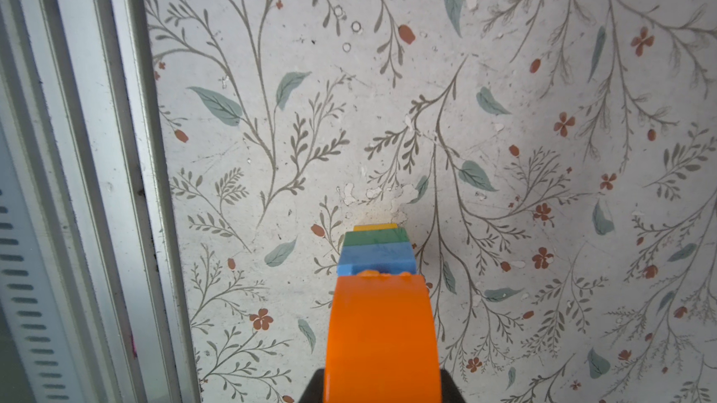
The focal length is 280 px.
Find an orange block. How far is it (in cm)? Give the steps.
Pixel: (383, 400)
Edges: (324, 377), (439, 375)
Apparent size = sqrt((439 - 324)**2 + (377 - 375)**2) = 115 px
Real size ~ 3.2 cm
Distance from the camera = focal length * real size / apparent size = 280 * 3.2 / 115 = 7.8 cm
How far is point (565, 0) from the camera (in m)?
0.170
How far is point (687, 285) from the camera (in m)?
0.234
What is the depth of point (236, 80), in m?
0.176
